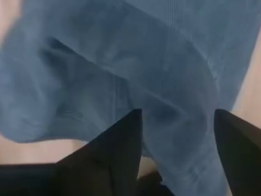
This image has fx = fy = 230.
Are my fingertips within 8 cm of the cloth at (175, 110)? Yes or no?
yes

